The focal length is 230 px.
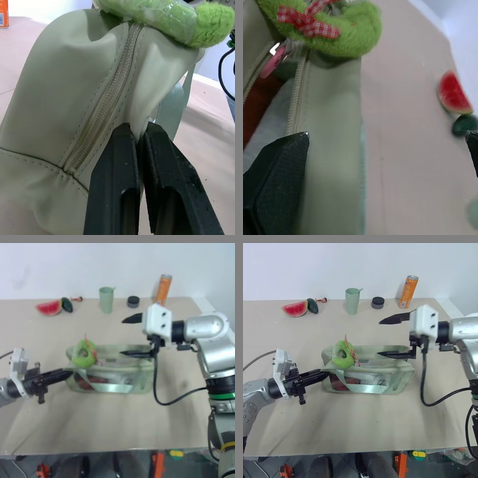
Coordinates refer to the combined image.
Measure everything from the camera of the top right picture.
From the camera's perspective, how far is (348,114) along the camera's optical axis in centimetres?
12.1

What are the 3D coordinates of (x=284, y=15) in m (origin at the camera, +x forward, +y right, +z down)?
(0.108, -0.036, -0.049)

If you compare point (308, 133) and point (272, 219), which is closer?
point (272, 219)

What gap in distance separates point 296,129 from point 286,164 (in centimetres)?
3.7

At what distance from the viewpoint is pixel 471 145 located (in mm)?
97

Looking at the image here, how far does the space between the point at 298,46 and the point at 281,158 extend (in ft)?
0.246

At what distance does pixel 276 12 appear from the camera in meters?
0.109

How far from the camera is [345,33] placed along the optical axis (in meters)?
0.121

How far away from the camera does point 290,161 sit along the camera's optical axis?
0.272 feet

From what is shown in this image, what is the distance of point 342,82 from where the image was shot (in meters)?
0.128

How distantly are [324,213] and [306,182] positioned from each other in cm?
1.5

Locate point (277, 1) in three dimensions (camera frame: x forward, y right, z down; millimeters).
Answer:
(109, -40, -55)

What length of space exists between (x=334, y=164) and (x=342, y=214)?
0.075ft

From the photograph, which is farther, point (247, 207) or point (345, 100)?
point (345, 100)

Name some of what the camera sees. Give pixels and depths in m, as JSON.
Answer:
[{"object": "red checked bow", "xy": [308, 21], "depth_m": 0.112}]

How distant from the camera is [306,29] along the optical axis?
4.43 inches

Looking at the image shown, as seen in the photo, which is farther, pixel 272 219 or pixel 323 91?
pixel 323 91

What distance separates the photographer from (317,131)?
0.115 metres
